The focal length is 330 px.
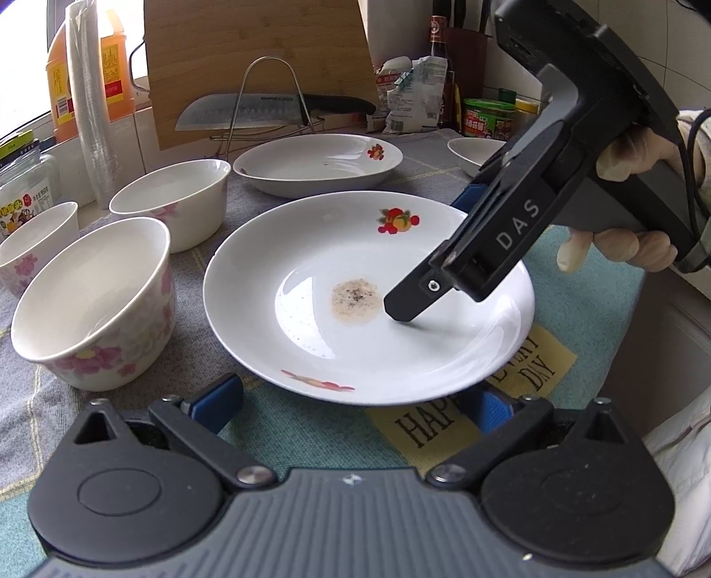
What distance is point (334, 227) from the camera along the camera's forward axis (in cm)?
23.5

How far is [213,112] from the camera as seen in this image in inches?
13.53

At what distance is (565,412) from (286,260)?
0.583 ft

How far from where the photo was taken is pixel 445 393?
0.364 feet

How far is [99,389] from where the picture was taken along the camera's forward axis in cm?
12.4

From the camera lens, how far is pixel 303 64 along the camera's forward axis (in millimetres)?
391

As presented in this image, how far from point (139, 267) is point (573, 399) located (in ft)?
0.844

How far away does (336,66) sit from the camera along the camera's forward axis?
16.41 inches

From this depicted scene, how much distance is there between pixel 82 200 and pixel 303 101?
0.354 m

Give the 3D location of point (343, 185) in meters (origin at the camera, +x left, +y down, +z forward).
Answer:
(0.007, -0.097, 0.273)

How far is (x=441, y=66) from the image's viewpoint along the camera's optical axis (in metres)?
0.471

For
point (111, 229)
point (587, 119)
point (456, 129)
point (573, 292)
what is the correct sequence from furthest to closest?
point (456, 129)
point (573, 292)
point (111, 229)
point (587, 119)

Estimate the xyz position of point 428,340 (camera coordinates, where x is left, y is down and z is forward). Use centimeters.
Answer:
(-3.9, 2.1, 16.6)

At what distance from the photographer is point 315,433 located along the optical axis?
0.132 meters

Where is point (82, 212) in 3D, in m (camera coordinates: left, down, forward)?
(0.377, -0.121, 0.338)

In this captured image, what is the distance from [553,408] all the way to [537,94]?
682 millimetres

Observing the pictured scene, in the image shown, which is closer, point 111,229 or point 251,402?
point 251,402

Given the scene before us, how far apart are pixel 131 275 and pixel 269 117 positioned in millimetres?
314

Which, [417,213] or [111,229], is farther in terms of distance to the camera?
[417,213]

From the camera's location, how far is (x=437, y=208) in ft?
0.746

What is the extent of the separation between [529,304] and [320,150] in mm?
330

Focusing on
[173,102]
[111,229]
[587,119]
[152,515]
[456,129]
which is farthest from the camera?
[456,129]

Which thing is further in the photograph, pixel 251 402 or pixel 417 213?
pixel 417 213
